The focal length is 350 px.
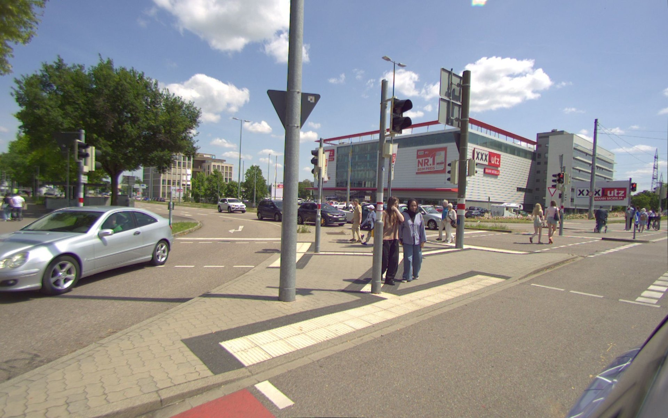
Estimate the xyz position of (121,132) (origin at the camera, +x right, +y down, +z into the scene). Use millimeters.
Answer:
(-14992, -4997, 24889)

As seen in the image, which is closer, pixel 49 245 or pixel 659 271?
pixel 49 245

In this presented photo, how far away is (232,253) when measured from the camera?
10.4 meters

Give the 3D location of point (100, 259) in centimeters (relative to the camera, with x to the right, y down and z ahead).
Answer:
(-429, 98, 647)

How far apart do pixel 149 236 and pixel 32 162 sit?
54955mm

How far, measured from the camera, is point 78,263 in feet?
19.7

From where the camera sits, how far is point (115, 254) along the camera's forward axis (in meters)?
6.87

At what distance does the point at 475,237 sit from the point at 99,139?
22768 millimetres

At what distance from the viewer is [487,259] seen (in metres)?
9.06

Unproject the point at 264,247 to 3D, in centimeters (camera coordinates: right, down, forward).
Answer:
(-219, 138, 1166)

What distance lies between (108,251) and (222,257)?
122 inches

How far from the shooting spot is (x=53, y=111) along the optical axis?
69.2 ft

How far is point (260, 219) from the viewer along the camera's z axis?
27.1m

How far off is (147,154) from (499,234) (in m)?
22.6

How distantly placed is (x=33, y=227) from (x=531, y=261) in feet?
36.6

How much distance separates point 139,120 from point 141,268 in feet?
63.2

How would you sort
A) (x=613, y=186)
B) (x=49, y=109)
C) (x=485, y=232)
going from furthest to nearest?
(x=613, y=186) > (x=49, y=109) > (x=485, y=232)

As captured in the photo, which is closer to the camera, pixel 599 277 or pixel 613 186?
pixel 599 277

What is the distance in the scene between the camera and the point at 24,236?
5.85m

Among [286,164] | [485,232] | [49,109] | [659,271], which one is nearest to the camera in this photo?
[286,164]

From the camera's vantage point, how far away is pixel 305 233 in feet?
51.7

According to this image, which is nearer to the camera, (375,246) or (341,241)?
(375,246)

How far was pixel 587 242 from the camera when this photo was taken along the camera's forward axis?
1407 centimetres
